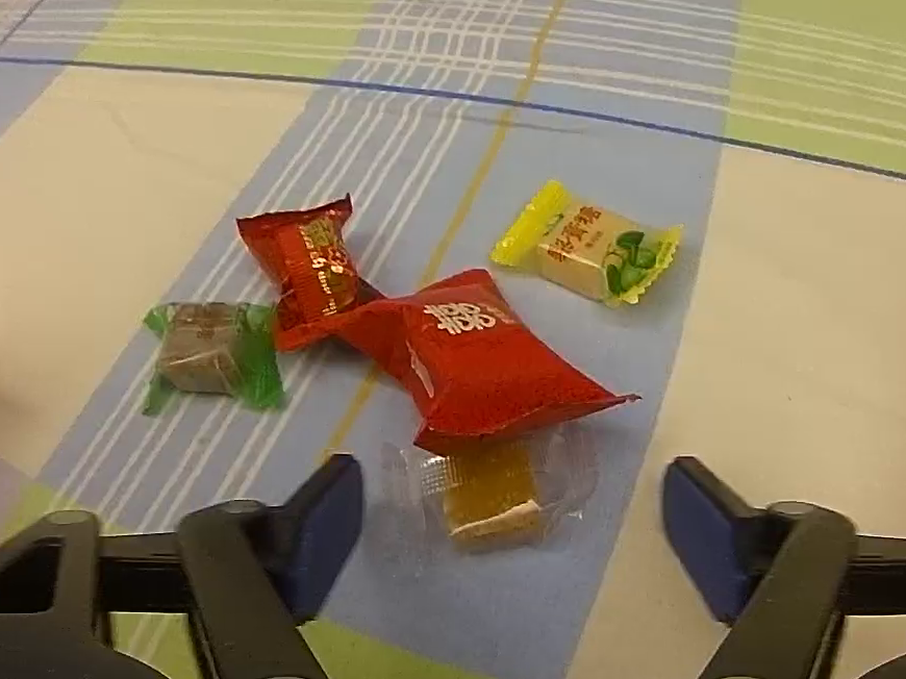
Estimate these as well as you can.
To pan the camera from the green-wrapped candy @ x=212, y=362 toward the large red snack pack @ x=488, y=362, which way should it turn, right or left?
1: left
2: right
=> 2
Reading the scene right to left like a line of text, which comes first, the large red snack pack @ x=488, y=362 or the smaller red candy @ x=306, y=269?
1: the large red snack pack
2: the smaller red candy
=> 1
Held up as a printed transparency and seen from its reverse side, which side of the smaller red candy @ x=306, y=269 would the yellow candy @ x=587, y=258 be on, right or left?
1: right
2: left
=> 2
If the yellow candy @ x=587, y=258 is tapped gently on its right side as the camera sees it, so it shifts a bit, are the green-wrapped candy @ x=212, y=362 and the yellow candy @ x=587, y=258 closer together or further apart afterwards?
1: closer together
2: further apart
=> 1
